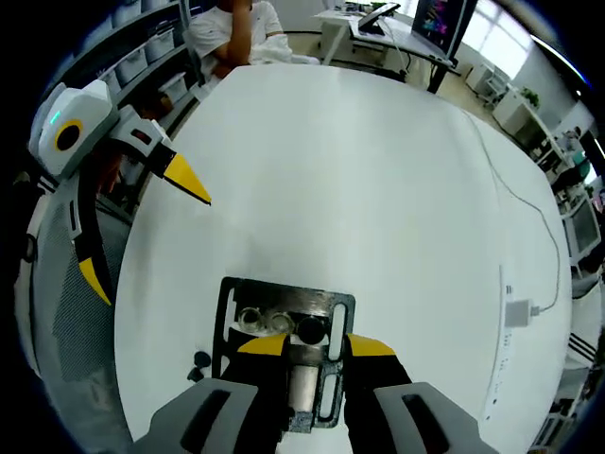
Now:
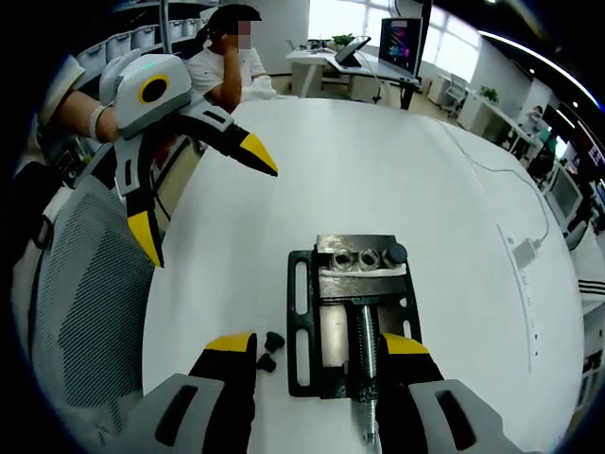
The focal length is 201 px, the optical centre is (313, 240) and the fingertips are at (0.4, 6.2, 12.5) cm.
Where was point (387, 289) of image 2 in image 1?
[296, 357]
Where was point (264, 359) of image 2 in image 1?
[193, 372]
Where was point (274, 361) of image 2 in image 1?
[202, 374]
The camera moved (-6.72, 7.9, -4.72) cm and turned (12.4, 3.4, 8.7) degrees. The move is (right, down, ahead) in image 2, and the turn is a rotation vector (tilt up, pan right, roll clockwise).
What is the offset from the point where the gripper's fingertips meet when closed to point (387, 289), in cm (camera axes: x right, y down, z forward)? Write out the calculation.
Match in image 1: (296, 357)
Lens distortion: too large to triangulate
Depth by eye ≈ 16.0 cm
Right of the camera ≈ 6.3 cm
Down from the camera ≈ 4.2 cm
Offset = (right, down, depth) − fingertips = (6.3, 4.2, 16.0) − (0.4, 6.2, 12.5) = (5.9, -2.0, 3.5) cm
Is that point where the fingertips would close? no
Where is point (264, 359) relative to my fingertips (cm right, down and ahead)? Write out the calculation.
Match in image 1: (193, 372)
Lens distortion: too large to triangulate
Depth by eye ≈ 15.8 cm
Right of the camera ≈ -4.5 cm
Down from the camera ≈ 11.0 cm
Offset = (right, down, depth) − fingertips = (-4.5, 11.0, 15.8) − (0.4, 6.2, 12.5) = (-4.9, 4.8, 3.3) cm
Is that point where the fingertips would close? no
